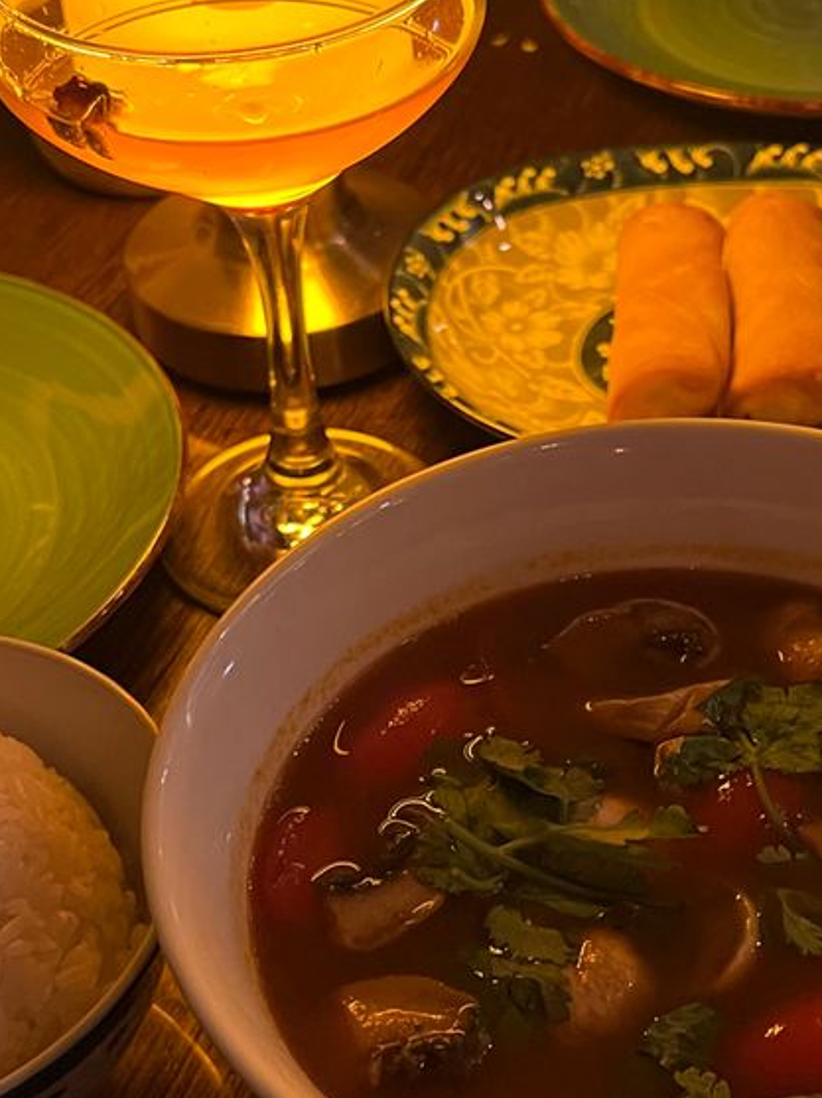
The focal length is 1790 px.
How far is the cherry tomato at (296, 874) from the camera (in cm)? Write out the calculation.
Endpoints: (296, 806), (296, 929)
Actual size ≈ 2.5 cm
Size in the image = 929 − 806 = 123 px
Depth = focal length × actual size / size in the image = 1790 × 2.5 / 123 = 36.4 cm
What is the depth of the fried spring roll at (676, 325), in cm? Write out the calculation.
Endpoints: (669, 202), (669, 420)
Actual size ≈ 6.3 cm
Size in the image = 420 − 202 = 218 px
Depth = focal length × actual size / size in the image = 1790 × 6.3 / 218 = 51.7 cm
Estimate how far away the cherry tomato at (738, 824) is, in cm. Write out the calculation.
Endpoints: (690, 793), (801, 852)
Actual size ≈ 2.6 cm
Size in the image = √((801 − 690)² + (852 − 793)²) = 126 px
Depth = focal length × actual size / size in the image = 1790 × 2.6 / 126 = 36.9 cm
